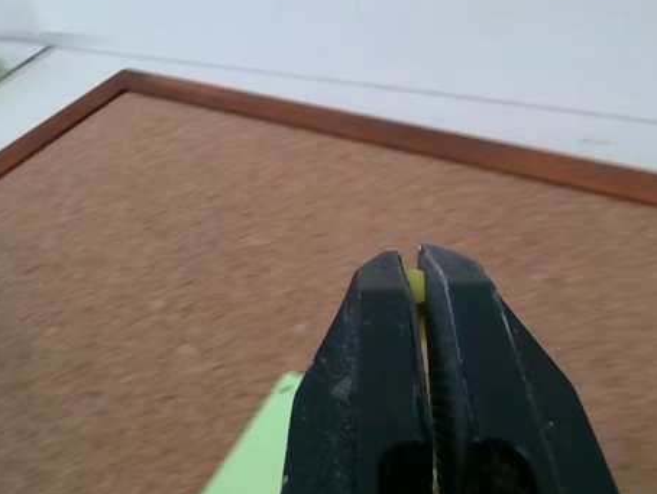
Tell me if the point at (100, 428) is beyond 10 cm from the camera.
yes
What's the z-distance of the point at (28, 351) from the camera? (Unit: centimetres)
approx. 19.5 cm
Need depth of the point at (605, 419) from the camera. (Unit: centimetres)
approx. 14.9 cm
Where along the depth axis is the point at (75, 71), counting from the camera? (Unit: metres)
approx. 0.373 m
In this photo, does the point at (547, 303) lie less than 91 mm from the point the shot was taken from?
no
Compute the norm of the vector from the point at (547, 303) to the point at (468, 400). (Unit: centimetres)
approx. 12.6 cm
